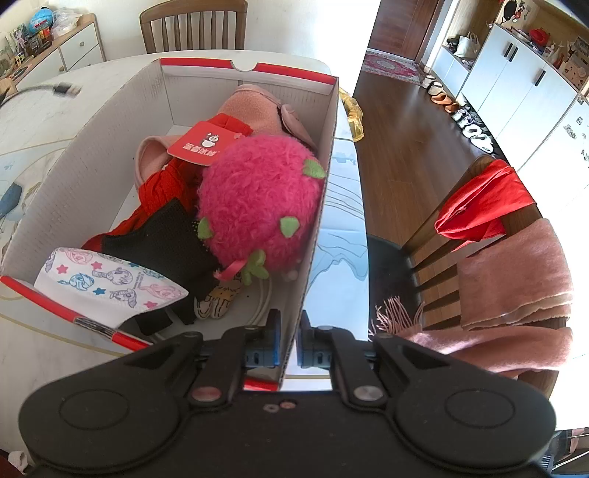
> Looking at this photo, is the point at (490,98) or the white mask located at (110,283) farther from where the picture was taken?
The point at (490,98) lies farther out.
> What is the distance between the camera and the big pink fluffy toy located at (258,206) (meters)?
Its depth is about 0.147 metres.
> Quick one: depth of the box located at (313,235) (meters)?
Roughly 0.156 metres from the viewpoint.
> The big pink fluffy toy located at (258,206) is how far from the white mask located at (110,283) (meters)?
I'd say 0.104 metres.
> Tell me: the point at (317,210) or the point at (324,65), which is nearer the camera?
That would be the point at (317,210).
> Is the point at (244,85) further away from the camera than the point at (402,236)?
no
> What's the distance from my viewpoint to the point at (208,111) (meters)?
Somewhere near 0.295 metres.
